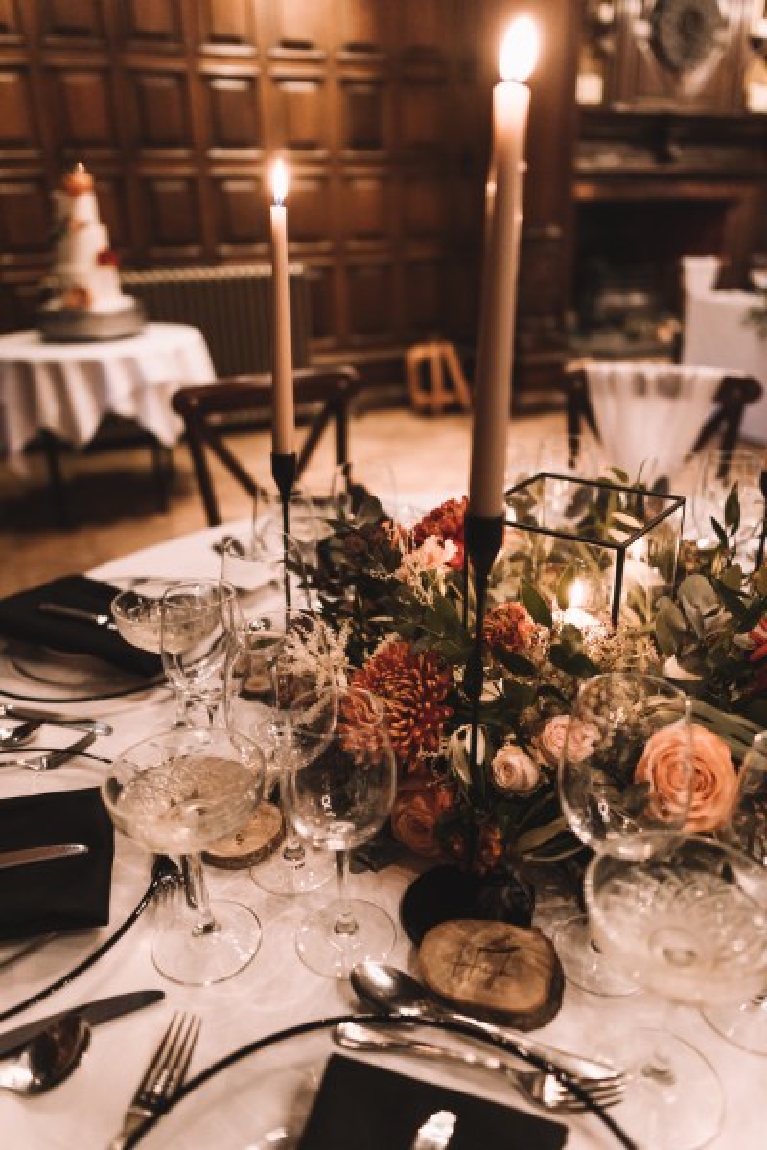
[request] Please determine how far apart the silver fork seen at (522, 1080) and the silver spoon seen at (422, 1005) are.
[reply] 0.078 metres
[request] Taking depth into account, what's the distance between the lit candle seen at (499, 275) and the black napkin seen at (407, 1110)?
[reply] 0.469 metres
[request] Work out how far the black napkin seen at (407, 1110) is from the camera's viewpoint.
[reply] 0.730 metres
[request] How far apart are the spot at (698, 865) and the dinner plate seen at (292, 1087) in real space, point to point?
[reply] 0.274 metres
